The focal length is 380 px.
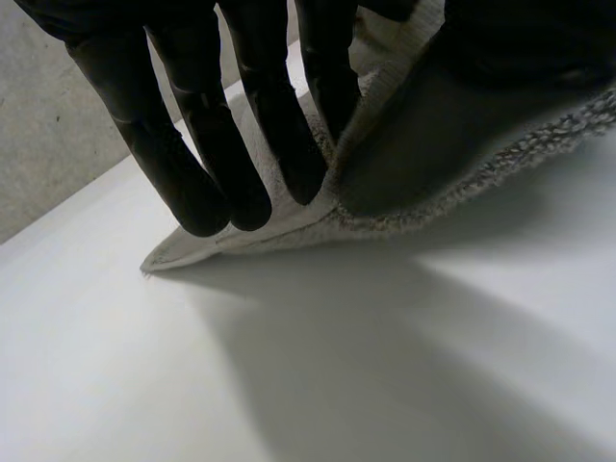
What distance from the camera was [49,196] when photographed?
1.912ft

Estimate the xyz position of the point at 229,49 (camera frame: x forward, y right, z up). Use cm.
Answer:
(65.9, -13.9, 32.4)

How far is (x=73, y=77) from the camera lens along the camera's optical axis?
1.829 ft

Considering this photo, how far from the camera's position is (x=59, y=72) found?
54.7 cm

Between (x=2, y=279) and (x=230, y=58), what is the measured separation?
48.2cm

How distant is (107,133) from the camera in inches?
23.66

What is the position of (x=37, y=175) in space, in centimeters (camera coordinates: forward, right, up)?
(56.8, -41.2, 8.9)

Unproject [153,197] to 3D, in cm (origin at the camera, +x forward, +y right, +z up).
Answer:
(45.7, -18.8, 4.4)

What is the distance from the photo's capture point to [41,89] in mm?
542

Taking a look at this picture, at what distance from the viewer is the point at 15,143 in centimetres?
54.3

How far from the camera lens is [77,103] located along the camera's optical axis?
569mm

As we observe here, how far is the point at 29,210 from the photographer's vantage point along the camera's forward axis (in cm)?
57.4

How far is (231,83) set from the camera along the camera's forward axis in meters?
0.68
